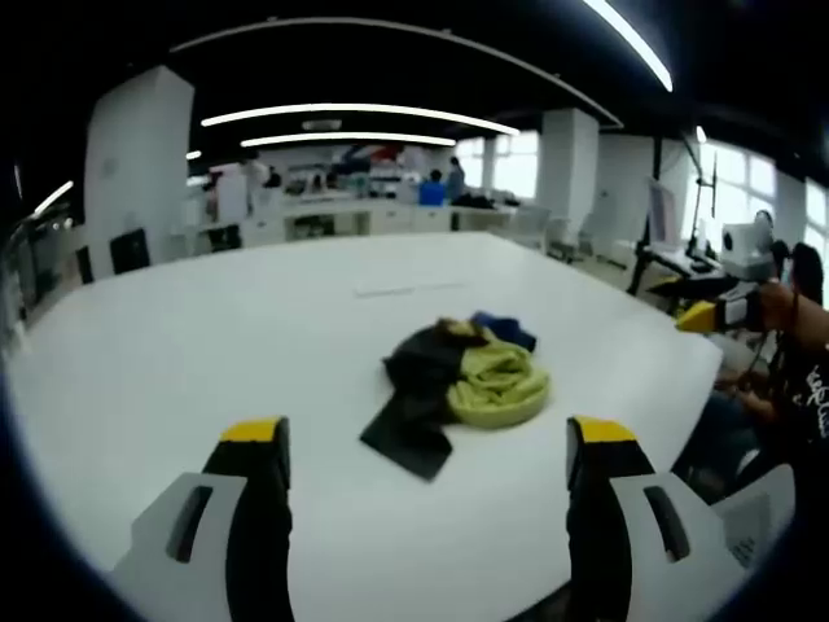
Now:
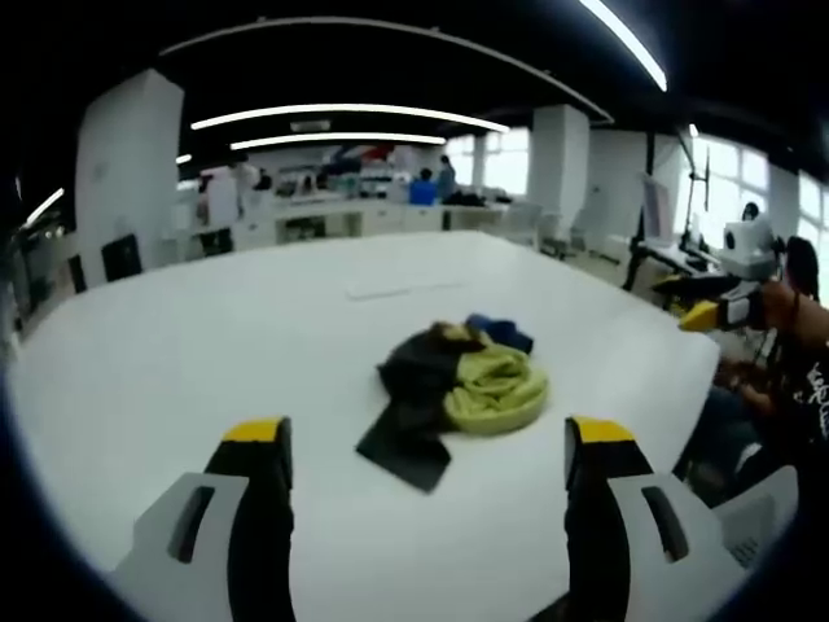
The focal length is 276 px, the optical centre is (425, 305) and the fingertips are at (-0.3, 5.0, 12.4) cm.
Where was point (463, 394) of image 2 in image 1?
[466, 388]
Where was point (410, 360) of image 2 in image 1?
[416, 353]
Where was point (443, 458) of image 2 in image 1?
[445, 448]
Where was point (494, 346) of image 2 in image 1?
[497, 342]
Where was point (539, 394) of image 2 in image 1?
[540, 390]
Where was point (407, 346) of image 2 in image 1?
[413, 340]
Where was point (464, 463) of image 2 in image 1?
[466, 454]
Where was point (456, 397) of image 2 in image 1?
[459, 390]
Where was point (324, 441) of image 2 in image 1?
[329, 430]
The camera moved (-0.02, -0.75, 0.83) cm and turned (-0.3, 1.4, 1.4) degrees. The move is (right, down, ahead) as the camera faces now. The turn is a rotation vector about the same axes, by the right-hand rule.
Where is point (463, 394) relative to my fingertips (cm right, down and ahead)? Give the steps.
Match in image 1: (466, 388)
Lens distortion: small
Corrected for the turn = (466, 388) rotated by (0.3, -1.4, -1.4) degrees = (461, 385)
Shift in y = 385 − 394 = -9 px, too small to triangulate
Depth by eye ≈ 29.2 cm
Right of the camera ≈ 4.2 cm
Down from the camera ≈ 9.9 cm
From the fingertips = (right, down, depth) − fingertips = (4.2, 9.9, 29.2) − (-0.3, 5.0, 12.4) = (4.5, 4.9, 16.8) cm
Is that point where the fingertips would close? no
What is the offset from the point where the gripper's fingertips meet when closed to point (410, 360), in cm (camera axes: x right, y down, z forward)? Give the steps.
Match in image 1: (416, 353)
Lens distortion: small
Corrected for the turn = (416, 353) rotated by (0.3, -1.4, -1.4) degrees = (410, 352)
Shift in y = 352 − 360 = -8 px, too small to triangulate
Depth by eye ≈ 30.2 cm
Right of the camera = (x − centre x) × depth / focal length = (410 − 425) × 30.2 / 276 = -1.6 cm
Down from the camera = (y − centre y) × depth / focal length = (360 − 305) × 30.2 / 276 = 6.0 cm
From the fingertips = (right, down, depth) − fingertips = (-1.6, 6.0, 30.2) − (-0.3, 5.0, 12.4) = (-1.3, 1.0, 17.8) cm
Is that point where the fingertips would close? no
